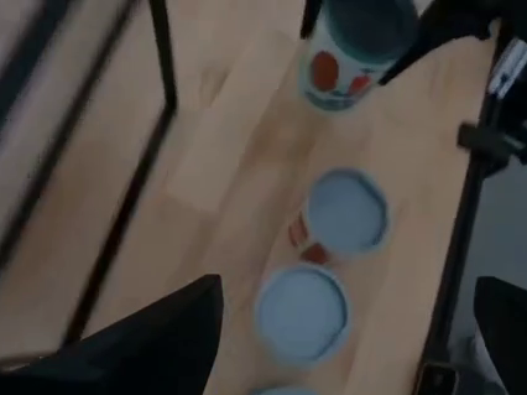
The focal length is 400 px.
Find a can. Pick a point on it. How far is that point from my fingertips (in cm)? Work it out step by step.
Where the fingertips would meet: pixel (356, 297), depth ≈ 11.0 cm
Can: pixel (364, 29), depth ≈ 25.7 cm
Ahead = object depth - fingertip depth = 25.7 - 11.0 = 14.7 cm
Right of the fingertips ≈ 1.9 cm
Down from the fingertips ≈ -14.6 cm
Straight-line distance = √(ahead² + right² + down²) = √(14.7² + 1.9² + (-14.6)²) = 20.8 cm
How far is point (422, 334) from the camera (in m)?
0.343
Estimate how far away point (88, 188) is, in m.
0.293
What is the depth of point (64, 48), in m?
0.313
